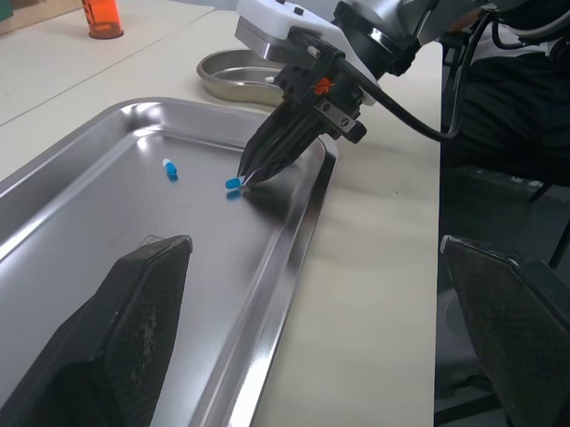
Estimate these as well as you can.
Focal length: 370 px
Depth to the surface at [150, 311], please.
Estimated at 7.2 cm.
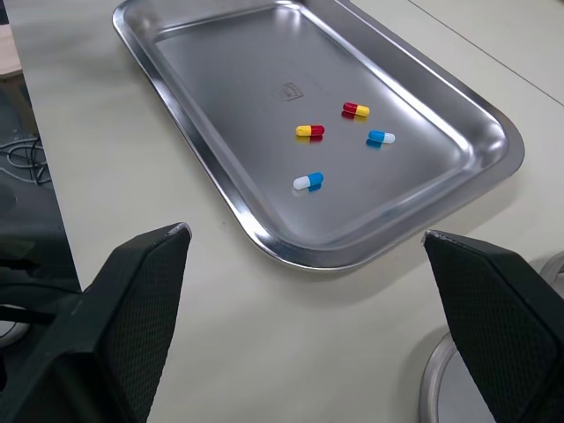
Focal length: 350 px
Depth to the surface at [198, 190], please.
Estimated at 22.0 cm.
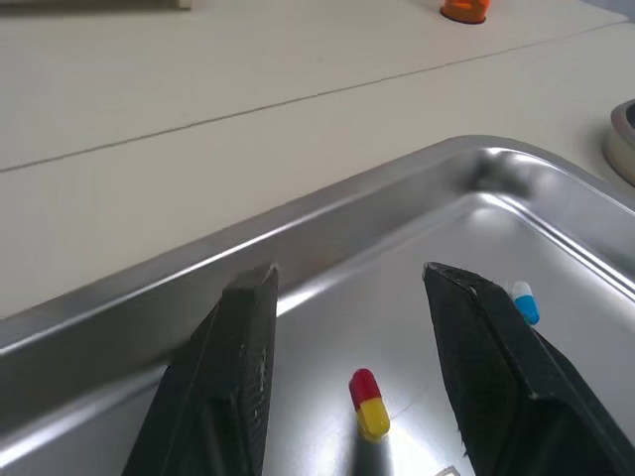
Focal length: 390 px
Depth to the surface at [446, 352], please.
Estimated at 8.4 cm.
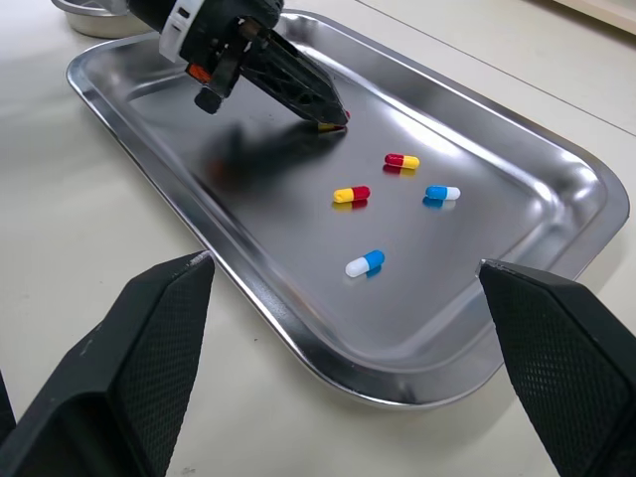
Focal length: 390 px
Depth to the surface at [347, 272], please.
Estimated at 18.0 cm.
